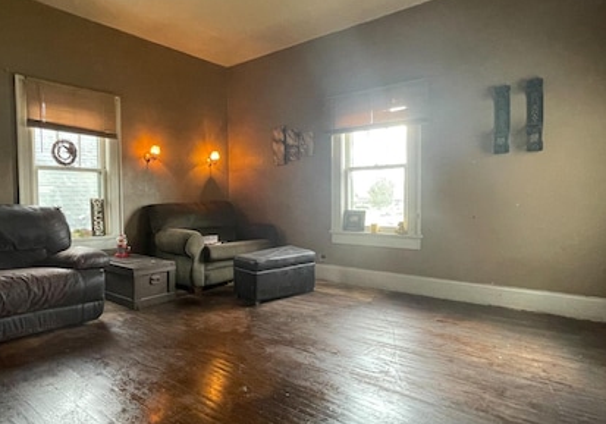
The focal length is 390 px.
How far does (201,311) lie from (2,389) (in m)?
1.74

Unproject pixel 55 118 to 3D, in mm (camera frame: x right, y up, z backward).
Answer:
(-2731, 1031, -3990)

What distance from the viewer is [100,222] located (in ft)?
14.8

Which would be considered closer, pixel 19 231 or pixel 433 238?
pixel 19 231

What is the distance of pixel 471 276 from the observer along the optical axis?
13.4 ft

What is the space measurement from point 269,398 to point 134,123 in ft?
12.9

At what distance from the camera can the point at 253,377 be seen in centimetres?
238

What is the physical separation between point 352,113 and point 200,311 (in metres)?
2.86

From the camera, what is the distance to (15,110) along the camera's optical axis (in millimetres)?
3718

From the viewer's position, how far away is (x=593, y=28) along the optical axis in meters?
3.41

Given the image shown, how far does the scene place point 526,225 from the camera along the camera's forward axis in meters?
3.80

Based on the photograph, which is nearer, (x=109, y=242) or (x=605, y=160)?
(x=605, y=160)

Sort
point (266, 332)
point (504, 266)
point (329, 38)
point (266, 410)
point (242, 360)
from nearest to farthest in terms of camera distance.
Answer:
point (266, 410)
point (242, 360)
point (266, 332)
point (504, 266)
point (329, 38)

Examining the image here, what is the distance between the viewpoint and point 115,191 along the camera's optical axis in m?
4.60

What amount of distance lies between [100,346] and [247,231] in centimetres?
300

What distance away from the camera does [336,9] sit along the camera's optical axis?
4263 millimetres

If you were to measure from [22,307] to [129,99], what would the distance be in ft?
9.36

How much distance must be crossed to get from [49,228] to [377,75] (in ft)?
12.8

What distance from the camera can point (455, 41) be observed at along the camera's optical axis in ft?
13.3

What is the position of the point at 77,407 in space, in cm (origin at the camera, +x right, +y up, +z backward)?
(-118, -101, -198)

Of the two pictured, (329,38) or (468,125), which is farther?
(329,38)

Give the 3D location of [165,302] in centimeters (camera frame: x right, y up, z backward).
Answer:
(-144, -93, -396)

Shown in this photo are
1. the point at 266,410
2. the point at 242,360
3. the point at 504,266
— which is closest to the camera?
the point at 266,410
